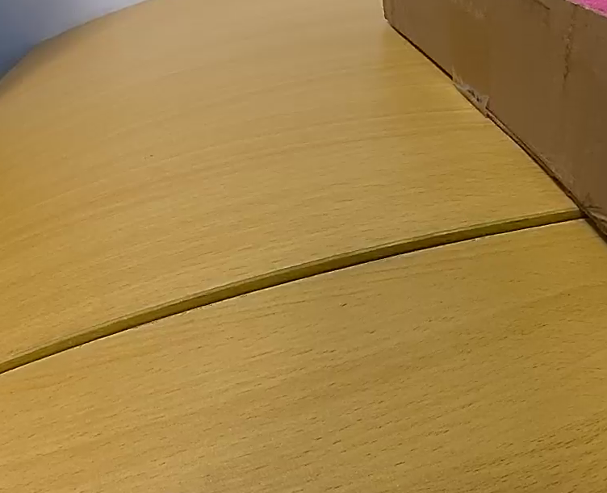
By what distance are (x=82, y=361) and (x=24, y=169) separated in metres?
0.20

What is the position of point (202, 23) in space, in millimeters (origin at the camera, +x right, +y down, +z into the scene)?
(-113, -233, 475)

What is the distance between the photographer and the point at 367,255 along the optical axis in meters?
0.16

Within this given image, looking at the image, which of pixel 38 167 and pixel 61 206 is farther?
pixel 38 167

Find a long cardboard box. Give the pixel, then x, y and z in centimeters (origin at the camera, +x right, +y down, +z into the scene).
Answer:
(593, 83), at (8.9, -5.8, 13.7)

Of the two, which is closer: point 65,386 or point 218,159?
point 65,386

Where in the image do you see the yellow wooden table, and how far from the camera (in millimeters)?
(303, 285), 156 millimeters

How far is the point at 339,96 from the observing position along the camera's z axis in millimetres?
263

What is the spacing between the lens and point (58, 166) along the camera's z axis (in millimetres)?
271

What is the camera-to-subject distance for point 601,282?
0.14 m

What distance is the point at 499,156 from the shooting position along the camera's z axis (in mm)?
199

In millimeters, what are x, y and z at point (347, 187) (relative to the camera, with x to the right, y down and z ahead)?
(16, -23, 193)

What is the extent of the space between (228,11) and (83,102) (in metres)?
0.22

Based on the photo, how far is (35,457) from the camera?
0.409ft

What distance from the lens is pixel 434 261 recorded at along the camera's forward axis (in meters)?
0.15

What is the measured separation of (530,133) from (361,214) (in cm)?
8.1

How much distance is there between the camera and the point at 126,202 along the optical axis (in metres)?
0.22

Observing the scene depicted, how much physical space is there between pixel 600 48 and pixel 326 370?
12.9cm

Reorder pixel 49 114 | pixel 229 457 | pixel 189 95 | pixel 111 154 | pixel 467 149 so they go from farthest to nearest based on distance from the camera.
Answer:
pixel 49 114, pixel 189 95, pixel 111 154, pixel 467 149, pixel 229 457
